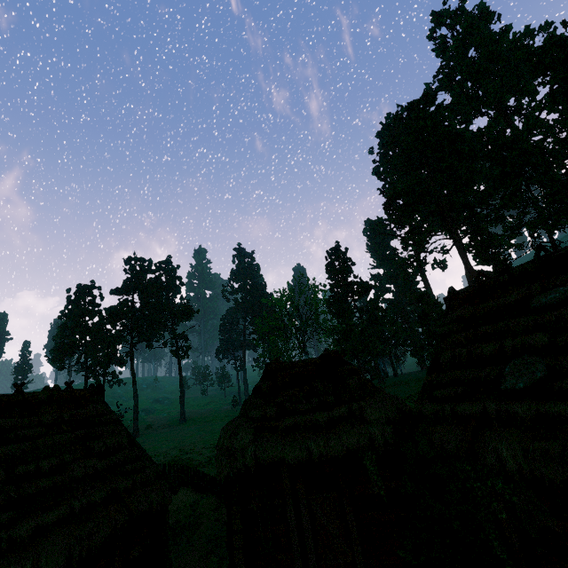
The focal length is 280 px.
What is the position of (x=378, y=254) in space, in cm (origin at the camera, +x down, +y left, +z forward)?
(-754, -2396, 7200)

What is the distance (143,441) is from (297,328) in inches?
1188

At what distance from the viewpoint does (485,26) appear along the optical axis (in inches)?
1746

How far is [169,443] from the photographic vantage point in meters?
38.5

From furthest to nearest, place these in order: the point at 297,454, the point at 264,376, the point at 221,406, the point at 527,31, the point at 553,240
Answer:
the point at 221,406, the point at 527,31, the point at 553,240, the point at 264,376, the point at 297,454

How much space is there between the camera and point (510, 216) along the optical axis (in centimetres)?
2931

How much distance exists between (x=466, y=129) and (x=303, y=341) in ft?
145

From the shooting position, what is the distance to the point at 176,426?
5603 cm

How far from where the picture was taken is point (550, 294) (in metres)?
7.49

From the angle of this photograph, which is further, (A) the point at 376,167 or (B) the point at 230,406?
(B) the point at 230,406

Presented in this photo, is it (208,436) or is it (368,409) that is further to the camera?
(208,436)

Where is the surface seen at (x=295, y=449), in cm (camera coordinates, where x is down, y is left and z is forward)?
(524, -38, 899)

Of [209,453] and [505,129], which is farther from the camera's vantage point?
[505,129]

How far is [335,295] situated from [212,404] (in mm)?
47267

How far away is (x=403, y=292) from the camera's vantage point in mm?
68750

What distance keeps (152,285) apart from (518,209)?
2523 inches

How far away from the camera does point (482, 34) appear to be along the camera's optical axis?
149 ft

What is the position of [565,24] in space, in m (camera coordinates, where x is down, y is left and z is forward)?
(-22.12, -24.01, 24.20)

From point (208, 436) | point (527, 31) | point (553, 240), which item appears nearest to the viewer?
point (553, 240)

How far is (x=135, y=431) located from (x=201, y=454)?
29.5 metres

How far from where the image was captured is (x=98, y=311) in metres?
56.7

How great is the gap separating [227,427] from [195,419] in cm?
5722

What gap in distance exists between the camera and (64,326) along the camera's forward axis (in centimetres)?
5231
